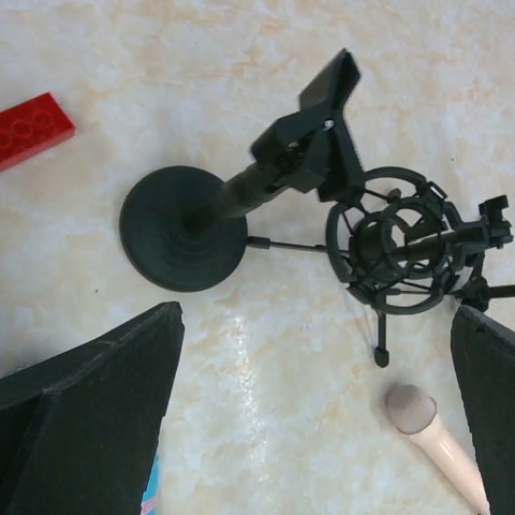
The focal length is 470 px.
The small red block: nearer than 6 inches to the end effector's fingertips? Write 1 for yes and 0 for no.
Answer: 0
